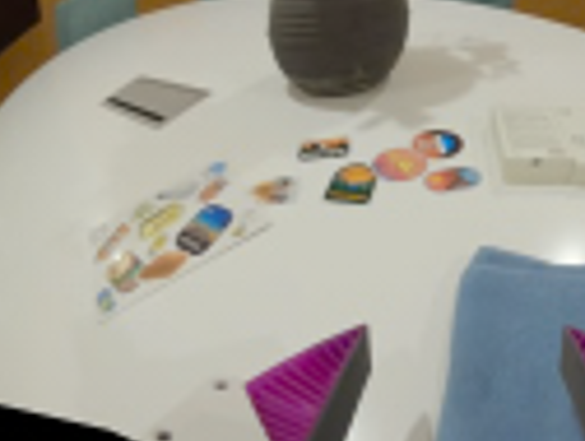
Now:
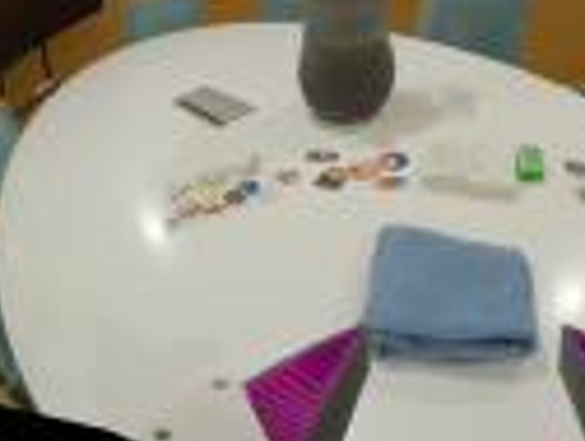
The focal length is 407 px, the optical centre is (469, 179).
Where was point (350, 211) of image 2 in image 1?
[404, 238]
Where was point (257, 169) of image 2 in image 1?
[224, 183]
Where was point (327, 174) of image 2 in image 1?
[341, 176]
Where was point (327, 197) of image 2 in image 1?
[352, 214]
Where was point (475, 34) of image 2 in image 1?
out of view
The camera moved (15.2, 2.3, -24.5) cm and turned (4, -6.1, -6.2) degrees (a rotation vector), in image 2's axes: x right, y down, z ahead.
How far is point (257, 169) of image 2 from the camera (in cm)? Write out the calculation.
Same point in image 1: (224, 183)
Lens distortion: too large to triangulate
Depth by eye ≈ 65.3 cm
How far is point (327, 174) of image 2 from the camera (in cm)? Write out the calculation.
Same point in image 1: (341, 176)
Lens distortion: too large to triangulate
Depth by eye ≈ 66.1 cm
